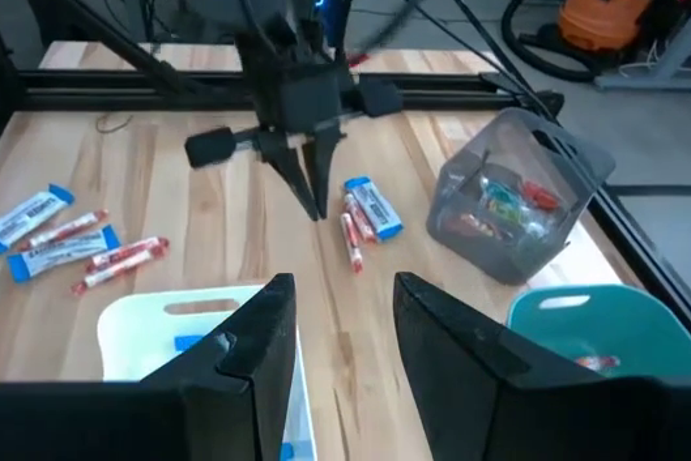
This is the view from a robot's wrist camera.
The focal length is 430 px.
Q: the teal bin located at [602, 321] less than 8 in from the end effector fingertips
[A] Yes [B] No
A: B
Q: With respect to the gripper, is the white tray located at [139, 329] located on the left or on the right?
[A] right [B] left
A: B
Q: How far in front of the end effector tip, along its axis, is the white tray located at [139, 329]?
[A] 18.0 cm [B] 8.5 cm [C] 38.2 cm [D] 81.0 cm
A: A
